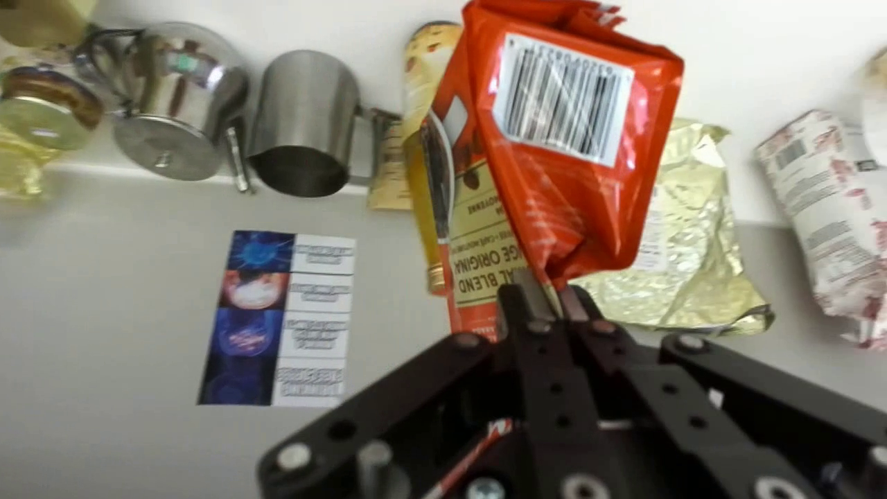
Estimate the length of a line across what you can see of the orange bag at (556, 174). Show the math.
Real size: about 7.8 cm
Opposite edges: (425, 140), (648, 199)
Size in pixels = sqrt((648 - 425)^2 + (199 - 140)^2) = 231 px
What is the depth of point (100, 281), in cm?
50.3
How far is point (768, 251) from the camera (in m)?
0.671
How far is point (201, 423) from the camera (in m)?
0.461
